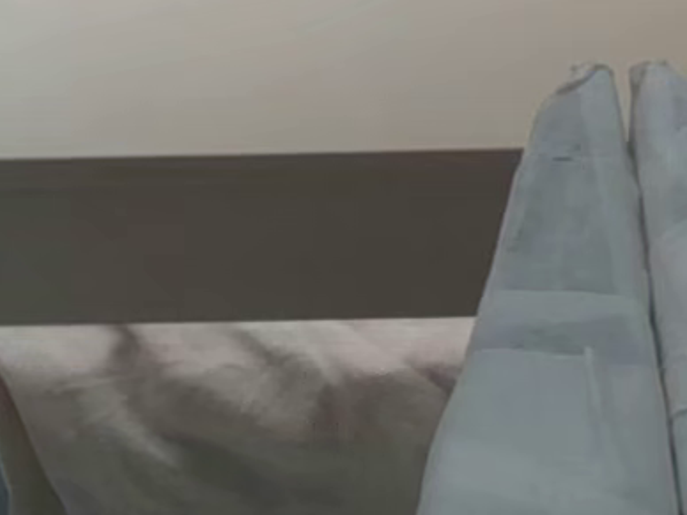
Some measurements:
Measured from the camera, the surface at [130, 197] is 0.43m away.
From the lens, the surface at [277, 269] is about 0.45m away.
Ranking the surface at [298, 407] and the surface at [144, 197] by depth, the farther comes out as the surface at [298, 407].
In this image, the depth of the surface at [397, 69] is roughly 0.43m.
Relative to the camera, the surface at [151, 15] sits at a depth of 0.47m.
